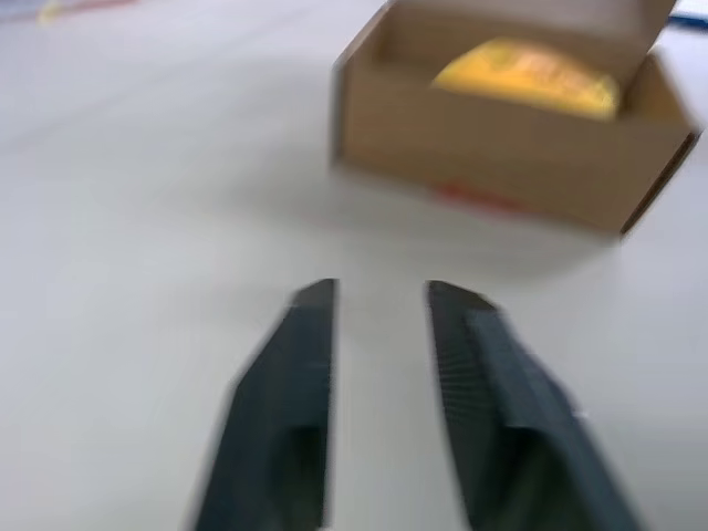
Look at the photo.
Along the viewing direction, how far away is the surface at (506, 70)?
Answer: The surface at (506, 70) sits about 24.1 cm away.
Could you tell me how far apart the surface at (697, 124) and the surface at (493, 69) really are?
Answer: About 10.2 cm.
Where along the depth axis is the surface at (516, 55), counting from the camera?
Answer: The surface at (516, 55) sits about 25.2 cm away.
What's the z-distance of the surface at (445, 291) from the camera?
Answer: Somewhere near 9.4 cm.
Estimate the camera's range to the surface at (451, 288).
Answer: It's 9.9 cm away.
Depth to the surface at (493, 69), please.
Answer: The camera is 24.2 cm from the surface at (493, 69).
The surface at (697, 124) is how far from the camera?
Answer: Depth: 19.0 cm.
